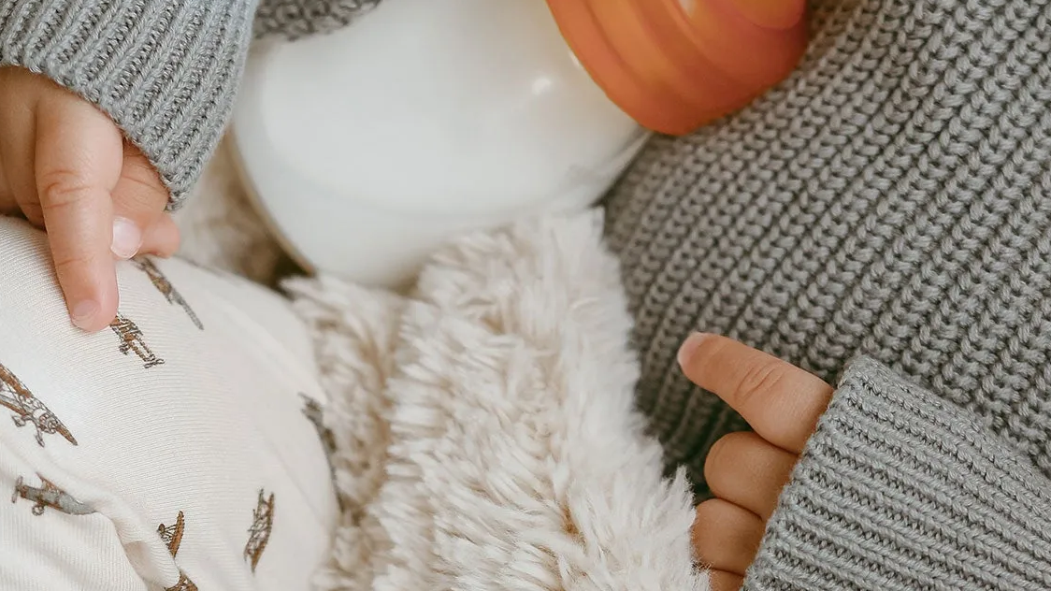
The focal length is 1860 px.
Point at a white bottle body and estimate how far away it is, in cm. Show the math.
Location: (427, 118)
Endpoints: (251, 187), (572, 57)
Size in pixels = sqrt((572 - 251)^2 + (187 - 57)^2) = 346 px
Actual size: about 7.1 cm
Distance from the camera = focal length * actual size / size in pixels = 1860 * 7.1 / 346 = 38.2 cm
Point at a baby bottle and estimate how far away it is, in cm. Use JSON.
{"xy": [541, 49], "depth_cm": 38.2}
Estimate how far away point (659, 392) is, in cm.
38.9
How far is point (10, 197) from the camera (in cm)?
34.1
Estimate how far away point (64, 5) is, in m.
0.326
